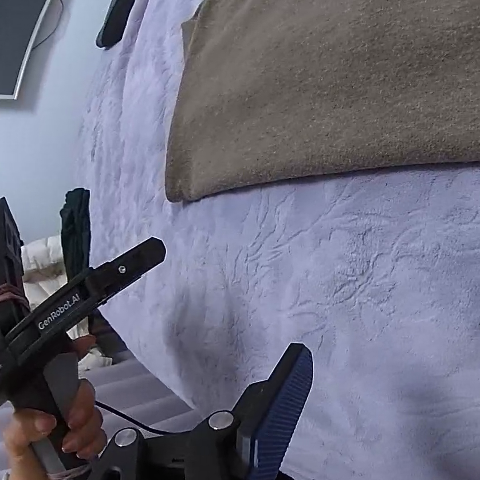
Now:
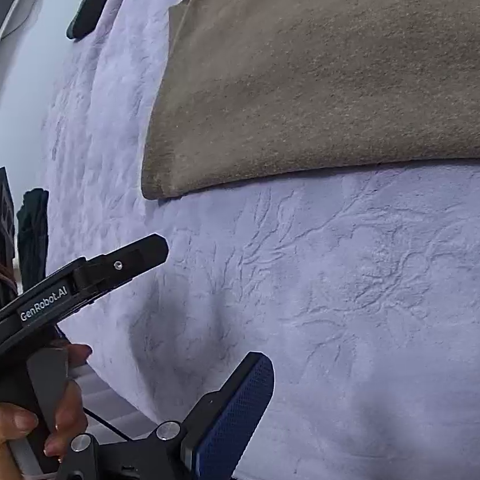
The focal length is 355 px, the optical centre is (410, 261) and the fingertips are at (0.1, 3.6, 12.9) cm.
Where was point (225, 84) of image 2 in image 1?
[228, 99]
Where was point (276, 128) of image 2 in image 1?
[268, 140]
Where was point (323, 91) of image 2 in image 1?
[304, 105]
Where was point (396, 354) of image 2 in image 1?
[368, 345]
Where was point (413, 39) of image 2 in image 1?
[375, 51]
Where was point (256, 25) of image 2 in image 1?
[250, 42]
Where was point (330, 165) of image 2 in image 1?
[312, 174]
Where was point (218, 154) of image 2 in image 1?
[225, 163]
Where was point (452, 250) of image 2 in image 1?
[412, 252]
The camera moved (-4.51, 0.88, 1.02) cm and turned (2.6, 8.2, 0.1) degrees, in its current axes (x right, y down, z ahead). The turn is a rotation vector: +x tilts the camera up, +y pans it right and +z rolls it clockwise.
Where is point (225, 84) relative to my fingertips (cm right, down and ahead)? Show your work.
Same point in image 1: (228, 99)
Lens distortion: significant, but it mostly cancels in the depth
Corrected for the turn = (228, 99) rotated by (-2.6, -8.2, -0.1) degrees = (163, 105)
Parallax in x = 163 - 225 = -62 px
Pixels from centre = 163 - 410 = -247 px
Depth = (focal length * move right - pixels from centre * move ahead) / parallax = (355 * (-4.51) - (-247) * 1.02) / (-62) = (-1601.05 - (-251.94)) / (-62) = -1349.11 / (-62) = 21.8 cm
Right of the camera: about -14.1 cm
Down from the camera: about -13.5 cm
Offset = (right, down, depth) - fingertips = (-14.1, -13.5, 21.8) - (0.1, 3.6, 12.9) = (-14.2, -17.1, 8.9) cm
Between the fingers? no
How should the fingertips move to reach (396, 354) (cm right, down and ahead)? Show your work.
Same point in image 1: (368, 345)
Lens distortion: small
Corrected for the turn = (368, 345) rotated by (-2.6, -8.2, -0.1) degrees = (315, 365)
Parallax in x = 315 - 396 = -81 px
Pixels from centre = 315 - 410 = -95 px
Depth = (focal length * move right - pixels from centre * move ahead) / parallax = (355 * (-4.51) - (-95) * 1.02) / (-81) = (-1601.05 - (-96.9)) / (-81) = -1504.15 / (-81) = 18.6 cm
Right of the camera = (x - centre x) * depth / focal length = (396 - 410) * 18.6 / 355 = -0.7 cm
Down from the camera = (y - centre y) * depth / focal length = (354 - 261) * 18.6 / 355 = 4.9 cm
Offset = (right, down, depth) - fingertips = (-0.7, 4.9, 18.6) - (0.1, 3.6, 12.9) = (-0.8, 1.3, 5.7) cm
Between the fingers? no
